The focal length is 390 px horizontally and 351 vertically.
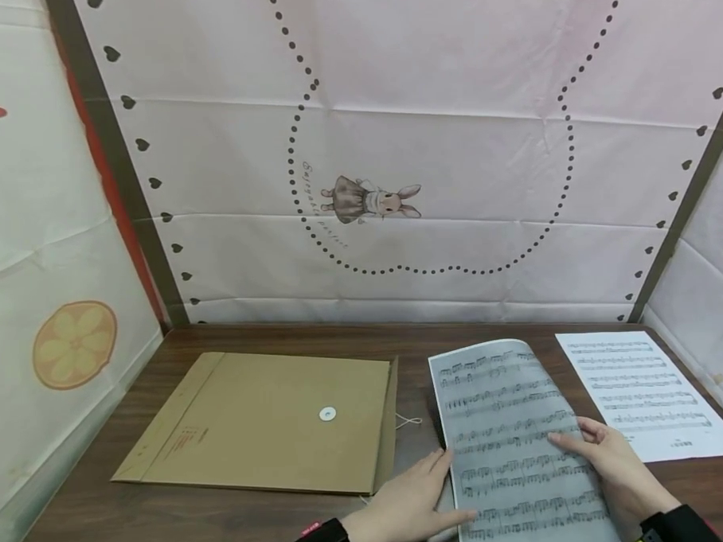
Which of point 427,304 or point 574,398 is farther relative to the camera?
point 427,304

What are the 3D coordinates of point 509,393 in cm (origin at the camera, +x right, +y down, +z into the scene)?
(21.2, 19.6, 52.8)

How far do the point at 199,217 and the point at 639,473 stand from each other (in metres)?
0.759

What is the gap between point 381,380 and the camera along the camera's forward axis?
67.6 centimetres

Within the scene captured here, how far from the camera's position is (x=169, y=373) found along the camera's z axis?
28.89 inches

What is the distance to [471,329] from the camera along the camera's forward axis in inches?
31.51

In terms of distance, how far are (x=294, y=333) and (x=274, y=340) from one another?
39mm

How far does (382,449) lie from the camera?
556 mm

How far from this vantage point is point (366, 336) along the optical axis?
78.2 cm

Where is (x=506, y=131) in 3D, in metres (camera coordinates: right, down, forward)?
(0.237, -0.254, 0.602)

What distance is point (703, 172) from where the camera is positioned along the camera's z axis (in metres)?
0.589

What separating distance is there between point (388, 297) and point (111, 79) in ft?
1.860

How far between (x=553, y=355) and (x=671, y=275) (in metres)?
0.308

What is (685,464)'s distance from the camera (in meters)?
0.494

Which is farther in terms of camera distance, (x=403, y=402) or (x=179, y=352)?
(x=179, y=352)

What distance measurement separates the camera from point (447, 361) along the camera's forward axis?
0.594 metres

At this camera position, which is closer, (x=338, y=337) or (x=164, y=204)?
(x=164, y=204)

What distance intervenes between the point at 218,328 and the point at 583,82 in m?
0.826

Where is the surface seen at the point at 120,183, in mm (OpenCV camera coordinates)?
(-363, -150, 675)

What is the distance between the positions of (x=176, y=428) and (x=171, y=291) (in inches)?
11.45

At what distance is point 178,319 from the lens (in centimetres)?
84.8
